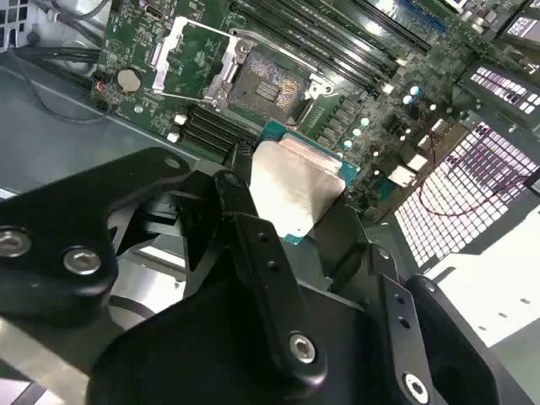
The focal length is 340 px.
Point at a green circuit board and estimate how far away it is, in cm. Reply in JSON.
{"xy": [375, 48], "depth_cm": 27.8}
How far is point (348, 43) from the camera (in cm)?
27.7
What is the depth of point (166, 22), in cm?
27.3
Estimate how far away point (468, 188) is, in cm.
26.0
